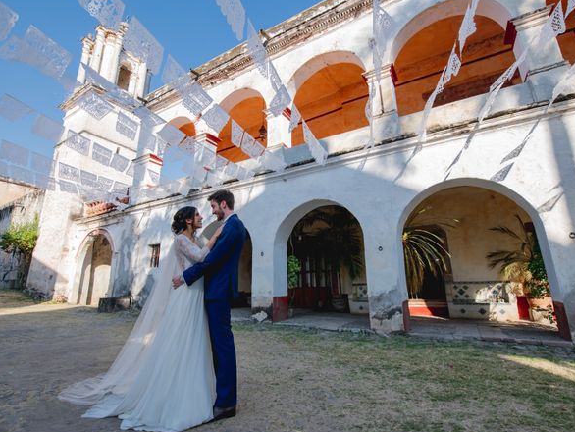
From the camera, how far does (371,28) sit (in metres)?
6.83

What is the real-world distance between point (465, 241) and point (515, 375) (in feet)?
18.2

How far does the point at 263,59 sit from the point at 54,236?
14538 mm

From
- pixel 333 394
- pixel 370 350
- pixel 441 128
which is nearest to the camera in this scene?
pixel 333 394

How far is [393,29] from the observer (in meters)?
6.48

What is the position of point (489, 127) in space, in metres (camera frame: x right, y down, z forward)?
(3.67, -1.62, 5.02)

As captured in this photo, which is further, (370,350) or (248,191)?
(248,191)

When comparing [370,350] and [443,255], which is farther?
[443,255]

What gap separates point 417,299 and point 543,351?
449 centimetres

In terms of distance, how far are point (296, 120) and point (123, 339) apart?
4.87 m

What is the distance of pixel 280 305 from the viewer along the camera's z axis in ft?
22.7

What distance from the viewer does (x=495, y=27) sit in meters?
7.62

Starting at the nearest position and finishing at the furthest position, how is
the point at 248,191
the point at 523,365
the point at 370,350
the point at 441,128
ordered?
the point at 523,365 < the point at 370,350 < the point at 441,128 < the point at 248,191

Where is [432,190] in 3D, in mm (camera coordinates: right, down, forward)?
(2896, -505, 5564)

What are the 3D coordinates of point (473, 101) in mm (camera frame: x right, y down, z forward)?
(3728, -2293, 5520)

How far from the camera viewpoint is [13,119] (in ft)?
12.5

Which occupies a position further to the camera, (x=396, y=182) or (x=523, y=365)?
(x=396, y=182)

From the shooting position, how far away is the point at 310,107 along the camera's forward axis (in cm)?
1068

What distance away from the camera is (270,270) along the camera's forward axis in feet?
22.7

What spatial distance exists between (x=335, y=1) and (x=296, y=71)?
2083 mm

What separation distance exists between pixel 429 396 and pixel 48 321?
8.69 meters

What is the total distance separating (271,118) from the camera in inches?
309

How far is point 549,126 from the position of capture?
4597 millimetres
